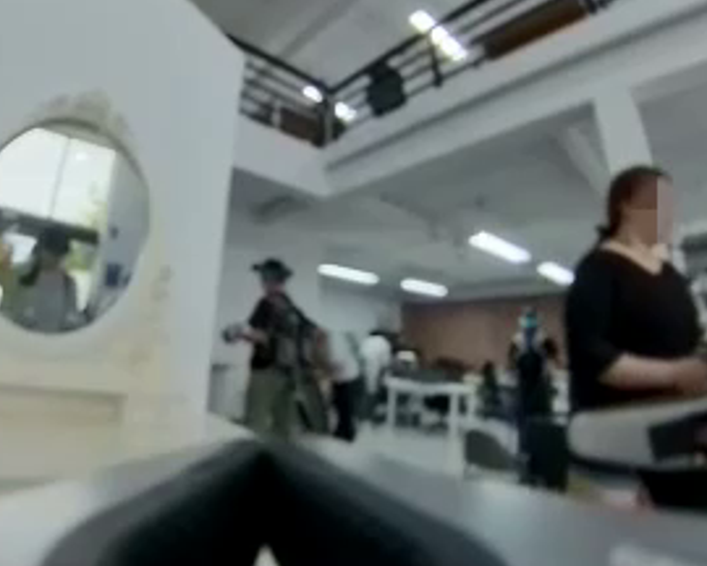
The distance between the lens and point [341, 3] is 4.0 m.
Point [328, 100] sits 3.9 m from the camera.
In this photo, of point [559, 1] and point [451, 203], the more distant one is point [451, 203].
